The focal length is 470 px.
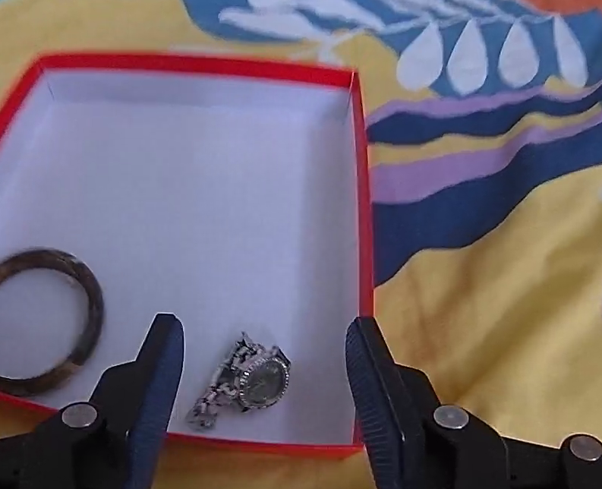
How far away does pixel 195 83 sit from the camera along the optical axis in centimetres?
26.7

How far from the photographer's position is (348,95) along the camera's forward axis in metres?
0.268

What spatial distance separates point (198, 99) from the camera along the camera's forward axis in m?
0.277

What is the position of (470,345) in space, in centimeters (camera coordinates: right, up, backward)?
(7.7, -4.7, -20.0)

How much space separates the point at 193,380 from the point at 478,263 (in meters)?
0.147

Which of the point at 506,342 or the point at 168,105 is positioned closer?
the point at 506,342

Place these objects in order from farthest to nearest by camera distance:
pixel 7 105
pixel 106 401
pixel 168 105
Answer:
1. pixel 168 105
2. pixel 7 105
3. pixel 106 401

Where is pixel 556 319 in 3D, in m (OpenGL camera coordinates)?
(0.123, -0.038, -0.200)

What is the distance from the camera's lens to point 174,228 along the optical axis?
0.764 feet

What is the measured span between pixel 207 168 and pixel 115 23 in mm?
186

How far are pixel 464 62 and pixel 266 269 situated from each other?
0.793ft

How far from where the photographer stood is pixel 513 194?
249 millimetres

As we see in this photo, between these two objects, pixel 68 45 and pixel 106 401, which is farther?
pixel 68 45

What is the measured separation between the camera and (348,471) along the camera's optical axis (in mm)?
174

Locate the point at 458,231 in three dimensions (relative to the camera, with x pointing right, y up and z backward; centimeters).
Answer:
(8.5, 0.6, -24.4)

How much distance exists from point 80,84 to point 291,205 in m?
0.159

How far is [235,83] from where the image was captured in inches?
10.51

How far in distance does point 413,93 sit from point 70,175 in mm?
230

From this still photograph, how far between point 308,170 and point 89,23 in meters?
0.241

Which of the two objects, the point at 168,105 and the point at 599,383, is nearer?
the point at 599,383

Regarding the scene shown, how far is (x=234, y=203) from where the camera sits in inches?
9.70

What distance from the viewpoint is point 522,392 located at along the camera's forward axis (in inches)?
7.04

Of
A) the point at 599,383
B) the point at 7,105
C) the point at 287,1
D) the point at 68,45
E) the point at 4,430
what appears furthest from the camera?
the point at 287,1
